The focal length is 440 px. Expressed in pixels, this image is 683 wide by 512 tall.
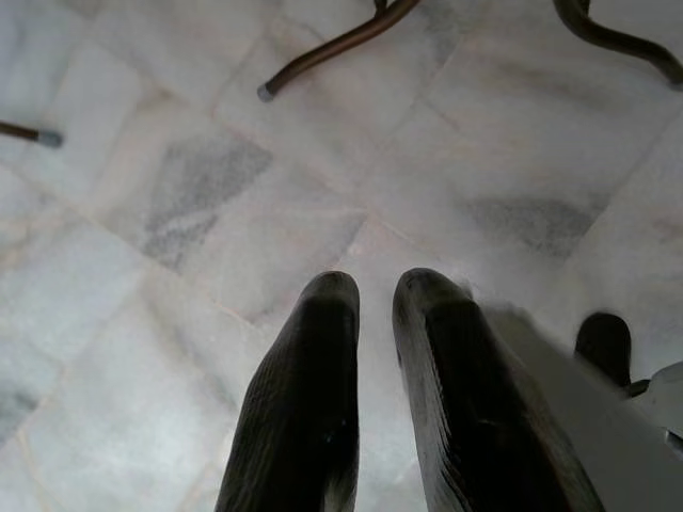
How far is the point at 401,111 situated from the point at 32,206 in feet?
2.191

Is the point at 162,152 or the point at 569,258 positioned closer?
the point at 569,258

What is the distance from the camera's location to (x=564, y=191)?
2.162 ft

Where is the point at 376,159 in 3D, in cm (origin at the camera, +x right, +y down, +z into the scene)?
(5.1, -15.5, 69.7)

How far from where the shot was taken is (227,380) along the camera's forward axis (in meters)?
0.692

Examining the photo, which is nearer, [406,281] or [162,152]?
[406,281]

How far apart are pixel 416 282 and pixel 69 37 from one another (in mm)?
1025

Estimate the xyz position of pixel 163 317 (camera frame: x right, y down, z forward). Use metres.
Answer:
(-0.296, 0.100, 0.712)

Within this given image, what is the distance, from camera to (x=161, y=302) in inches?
28.15

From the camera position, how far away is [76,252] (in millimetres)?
744

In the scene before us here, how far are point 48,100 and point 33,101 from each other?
32 millimetres

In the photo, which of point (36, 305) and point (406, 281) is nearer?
point (406, 281)

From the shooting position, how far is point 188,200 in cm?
72.6

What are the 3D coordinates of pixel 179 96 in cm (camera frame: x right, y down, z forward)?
(-28.8, -28.0, 76.0)

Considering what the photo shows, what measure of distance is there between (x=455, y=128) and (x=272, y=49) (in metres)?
0.338

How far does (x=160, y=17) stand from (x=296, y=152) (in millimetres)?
394

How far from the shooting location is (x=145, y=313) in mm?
717

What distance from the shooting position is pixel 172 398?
0.700 m

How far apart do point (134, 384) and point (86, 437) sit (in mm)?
120

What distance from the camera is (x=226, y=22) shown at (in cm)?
77.0

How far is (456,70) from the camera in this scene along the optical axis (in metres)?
0.696

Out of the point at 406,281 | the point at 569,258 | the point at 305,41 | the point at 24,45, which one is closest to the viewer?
the point at 406,281

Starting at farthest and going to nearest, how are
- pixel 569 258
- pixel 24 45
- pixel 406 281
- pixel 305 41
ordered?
1. pixel 24 45
2. pixel 305 41
3. pixel 569 258
4. pixel 406 281
